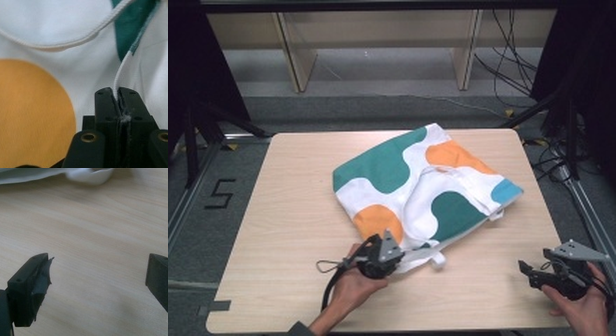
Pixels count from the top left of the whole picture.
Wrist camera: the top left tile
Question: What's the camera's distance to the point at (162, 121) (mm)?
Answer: Approx. 112 millimeters.

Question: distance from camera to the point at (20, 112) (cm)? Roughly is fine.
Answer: Approx. 15 centimeters.

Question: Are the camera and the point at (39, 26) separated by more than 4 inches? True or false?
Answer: True.

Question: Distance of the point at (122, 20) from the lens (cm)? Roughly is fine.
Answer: Approx. 17 centimeters.

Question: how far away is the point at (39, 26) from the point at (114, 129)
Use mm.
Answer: Approx. 138 millimeters.

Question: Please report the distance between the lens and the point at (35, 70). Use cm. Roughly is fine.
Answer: Approx. 17 centimeters.

